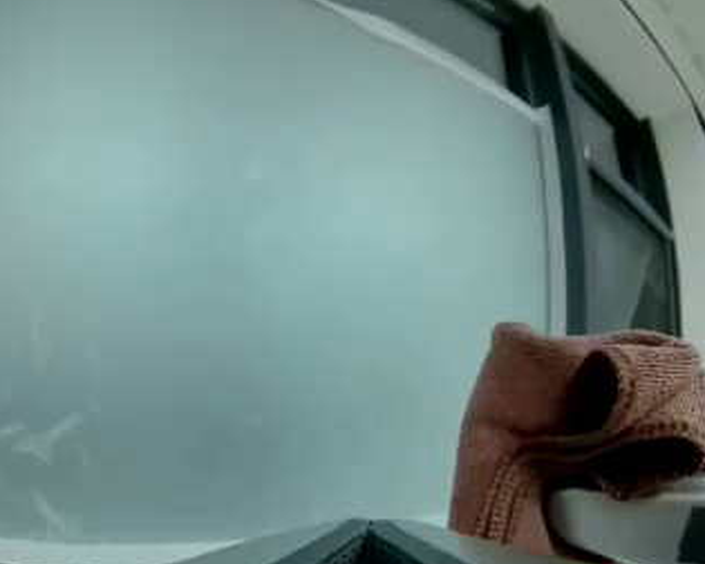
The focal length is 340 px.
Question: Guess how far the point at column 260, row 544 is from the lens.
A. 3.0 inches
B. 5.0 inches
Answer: A. 3.0 inches

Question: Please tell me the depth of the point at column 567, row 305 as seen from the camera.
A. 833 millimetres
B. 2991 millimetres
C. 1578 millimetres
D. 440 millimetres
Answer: A. 833 millimetres

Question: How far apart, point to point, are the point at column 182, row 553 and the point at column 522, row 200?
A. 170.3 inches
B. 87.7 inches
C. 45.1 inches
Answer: C. 45.1 inches

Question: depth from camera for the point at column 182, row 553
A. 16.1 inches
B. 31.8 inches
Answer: A. 16.1 inches

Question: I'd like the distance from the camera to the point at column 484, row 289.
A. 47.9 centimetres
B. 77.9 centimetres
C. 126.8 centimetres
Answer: B. 77.9 centimetres

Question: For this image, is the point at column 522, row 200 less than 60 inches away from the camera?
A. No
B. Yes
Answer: B. Yes

